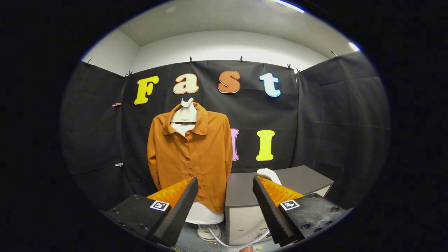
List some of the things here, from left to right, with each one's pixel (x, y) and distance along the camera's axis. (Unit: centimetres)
1. yellow letter: [145, 85], 83.0 cm
2. yellow letter: [187, 83], 87.7 cm
3. brown button-up shirt: [204, 153], 49.5 cm
4. orange letter: [229, 83], 90.9 cm
5. pink letter: [234, 132], 92.2 cm
6. black curtain: [250, 110], 92.7 cm
7. yellow letter: [265, 136], 93.7 cm
8. blue letter: [268, 80], 92.3 cm

